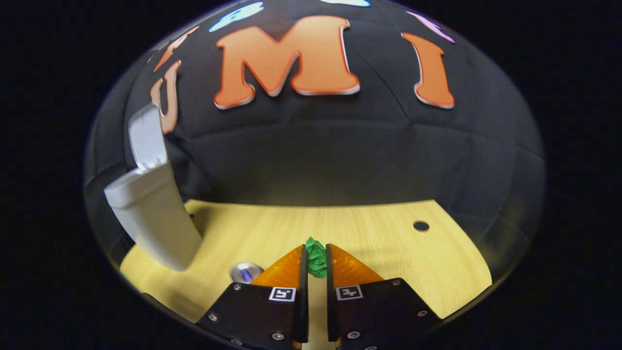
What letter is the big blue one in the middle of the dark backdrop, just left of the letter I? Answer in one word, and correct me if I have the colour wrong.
Orange
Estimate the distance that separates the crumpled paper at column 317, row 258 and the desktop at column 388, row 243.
306 millimeters
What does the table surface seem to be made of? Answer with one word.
Wood
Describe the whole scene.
A wide fisheye view shows a two-fingered gripper holding something green and crumpled over a light wooden table. A pale bin with its lid up stands on the left, and a small shiny round object lies near the gripper. Behind the table is a dark cloth backdrop with large colourful letters on it.
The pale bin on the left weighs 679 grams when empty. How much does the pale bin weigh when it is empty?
The pale bin weighs 679 grams when empty.
